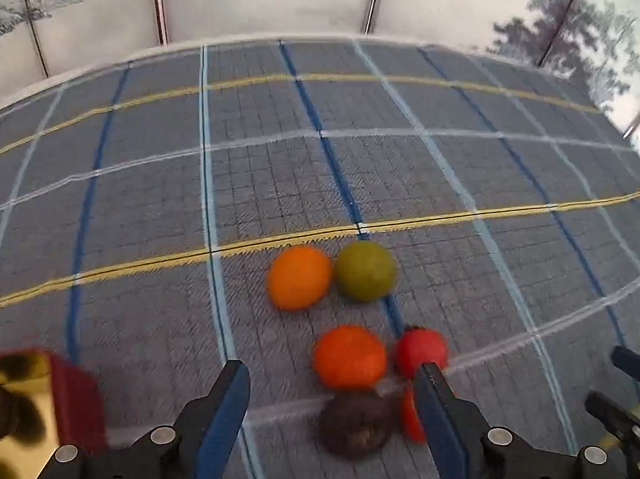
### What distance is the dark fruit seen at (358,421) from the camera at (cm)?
15.5

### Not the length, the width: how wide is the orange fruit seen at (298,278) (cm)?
3.7

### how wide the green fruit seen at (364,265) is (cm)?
3.6

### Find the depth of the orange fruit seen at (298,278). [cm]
18.7

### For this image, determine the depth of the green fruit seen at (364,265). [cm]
19.3

